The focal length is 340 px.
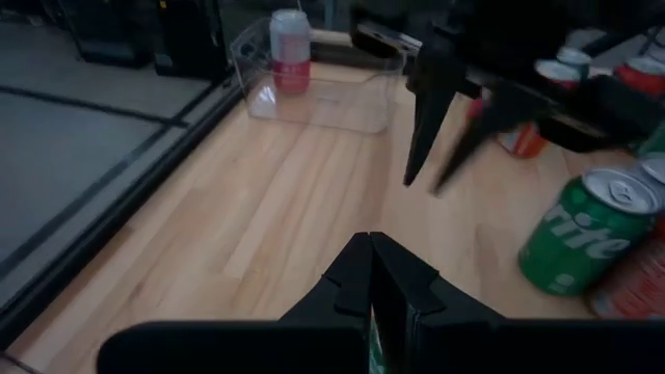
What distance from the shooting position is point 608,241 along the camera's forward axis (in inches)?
10.46

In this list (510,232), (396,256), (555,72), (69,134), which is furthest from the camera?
(69,134)

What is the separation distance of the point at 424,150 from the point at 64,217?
5.859ft

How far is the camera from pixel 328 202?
41.6 cm

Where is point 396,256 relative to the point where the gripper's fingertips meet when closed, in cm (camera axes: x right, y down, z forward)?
(0.5, -0.2, -2.5)

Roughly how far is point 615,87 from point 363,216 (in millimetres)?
264

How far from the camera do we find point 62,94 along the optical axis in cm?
223.3

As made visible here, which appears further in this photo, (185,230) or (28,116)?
(28,116)

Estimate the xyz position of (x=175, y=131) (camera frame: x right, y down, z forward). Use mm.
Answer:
(-944, -349, 1978)

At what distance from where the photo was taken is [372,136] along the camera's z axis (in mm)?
522

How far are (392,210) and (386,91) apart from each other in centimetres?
29.8

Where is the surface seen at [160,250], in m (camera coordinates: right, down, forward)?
(-0.184, 0.064, 0.352)

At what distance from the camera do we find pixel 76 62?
2570mm

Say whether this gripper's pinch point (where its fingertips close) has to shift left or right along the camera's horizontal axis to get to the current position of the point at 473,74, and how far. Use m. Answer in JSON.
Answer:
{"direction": "right", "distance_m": 0.074}

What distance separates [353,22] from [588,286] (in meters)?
0.33

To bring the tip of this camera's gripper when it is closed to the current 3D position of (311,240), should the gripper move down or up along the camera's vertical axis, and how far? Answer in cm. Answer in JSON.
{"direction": "down", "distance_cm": 3.6}

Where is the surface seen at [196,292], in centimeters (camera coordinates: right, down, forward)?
(-13.2, 9.8, 32.1)

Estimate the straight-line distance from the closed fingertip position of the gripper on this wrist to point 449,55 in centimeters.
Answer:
13.5

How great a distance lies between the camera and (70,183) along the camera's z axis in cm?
162.6

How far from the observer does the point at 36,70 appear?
2.46 m

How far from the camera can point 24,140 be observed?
1.86 m

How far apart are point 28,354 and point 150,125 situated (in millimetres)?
2012

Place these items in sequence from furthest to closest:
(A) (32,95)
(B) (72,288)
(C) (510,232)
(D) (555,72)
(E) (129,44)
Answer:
(E) (129,44) → (A) (32,95) → (D) (555,72) → (C) (510,232) → (B) (72,288)

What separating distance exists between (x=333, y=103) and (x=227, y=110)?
7.06 inches

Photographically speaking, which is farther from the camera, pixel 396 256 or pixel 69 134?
pixel 69 134

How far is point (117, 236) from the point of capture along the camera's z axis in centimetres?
36.3

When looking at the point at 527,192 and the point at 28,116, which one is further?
the point at 28,116
